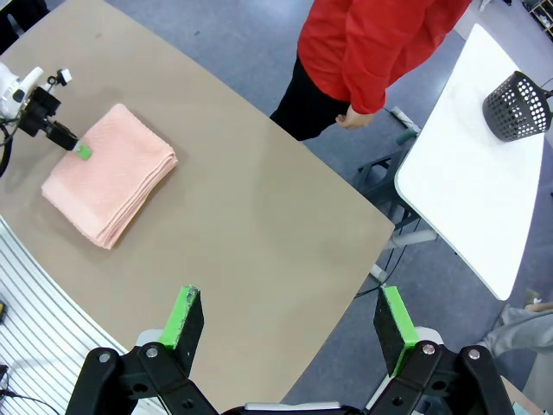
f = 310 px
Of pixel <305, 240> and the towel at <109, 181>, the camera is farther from pixel <305, 240>.
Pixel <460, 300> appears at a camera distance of seventy inches.
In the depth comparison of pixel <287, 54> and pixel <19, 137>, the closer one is pixel <19, 137>.
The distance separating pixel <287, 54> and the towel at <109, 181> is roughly sixty-five inches.
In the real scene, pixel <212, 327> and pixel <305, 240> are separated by eleven inches, point to point.
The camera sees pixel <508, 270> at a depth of thirty-three inches.
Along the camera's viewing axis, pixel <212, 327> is twenty-four inches out.
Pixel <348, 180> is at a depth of sixty-nine inches.
